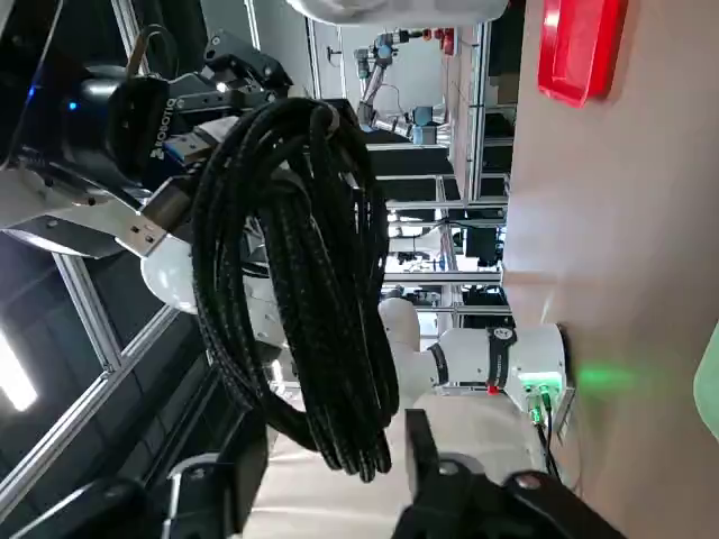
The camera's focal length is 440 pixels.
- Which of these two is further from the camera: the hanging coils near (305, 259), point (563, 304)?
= point (563, 304)
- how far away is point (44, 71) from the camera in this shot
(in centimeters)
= 25.9
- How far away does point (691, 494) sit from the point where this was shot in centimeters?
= 47.3
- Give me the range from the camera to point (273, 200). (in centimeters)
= 18.0
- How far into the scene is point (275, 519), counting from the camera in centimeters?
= 150.6
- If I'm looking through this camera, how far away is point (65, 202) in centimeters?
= 30.9
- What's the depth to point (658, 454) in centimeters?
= 53.3
